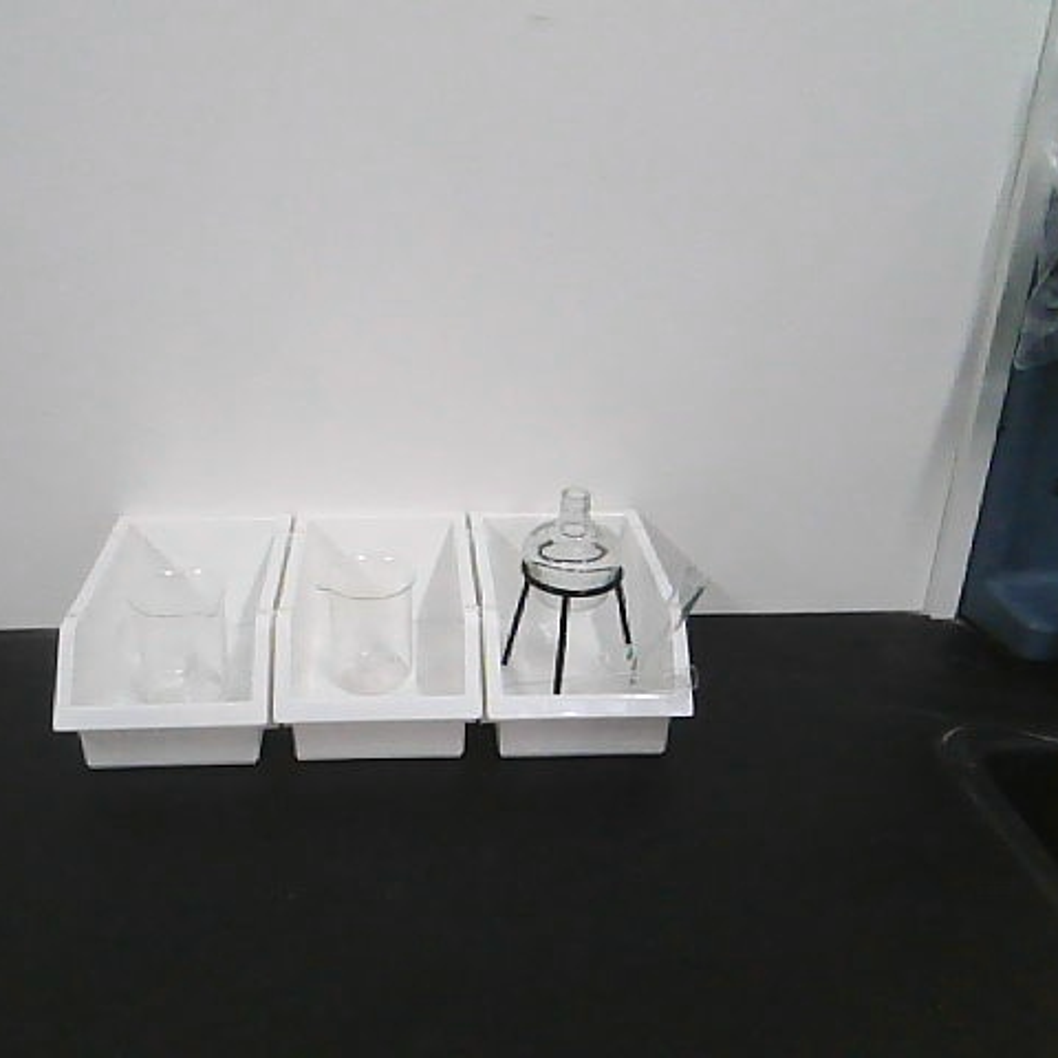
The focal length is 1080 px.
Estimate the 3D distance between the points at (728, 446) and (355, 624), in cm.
37.3
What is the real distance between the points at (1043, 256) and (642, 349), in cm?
31.9
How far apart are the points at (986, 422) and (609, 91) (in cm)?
44.2
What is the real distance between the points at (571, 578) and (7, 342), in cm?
51.2
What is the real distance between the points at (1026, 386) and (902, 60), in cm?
29.1
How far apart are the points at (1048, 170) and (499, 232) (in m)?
0.432
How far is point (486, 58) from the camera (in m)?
0.835
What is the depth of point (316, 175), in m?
0.866
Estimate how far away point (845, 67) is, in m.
0.853
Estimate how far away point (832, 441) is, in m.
0.983
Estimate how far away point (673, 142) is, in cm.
87.1
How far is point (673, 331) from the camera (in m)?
0.930
